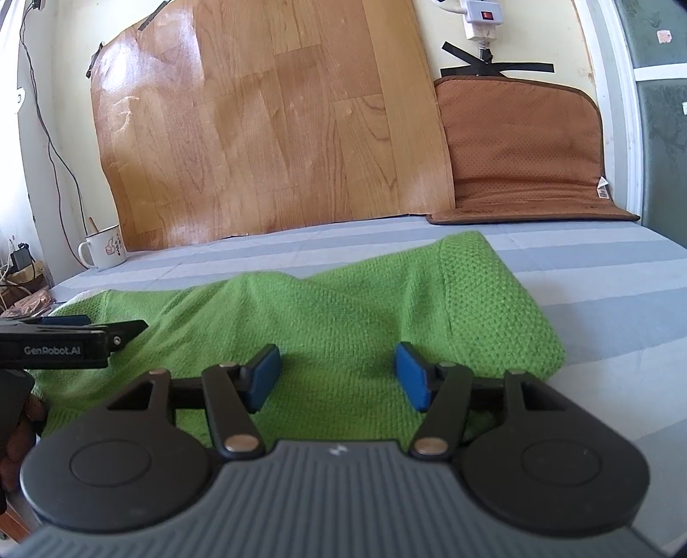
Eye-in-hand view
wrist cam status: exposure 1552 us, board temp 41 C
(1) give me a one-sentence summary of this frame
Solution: A gripper with two jaws faces a rumpled cloth on a striped surface, with a wood-patterned sheet and a brown quilted pad propped against the wall behind.
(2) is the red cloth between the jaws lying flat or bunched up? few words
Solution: Bunched up, but it's green, not red
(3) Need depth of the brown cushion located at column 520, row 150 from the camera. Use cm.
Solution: 44.3cm
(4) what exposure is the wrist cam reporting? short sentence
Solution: The wrist cam exposure is 1552 us.
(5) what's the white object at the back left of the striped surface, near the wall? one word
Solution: Mug
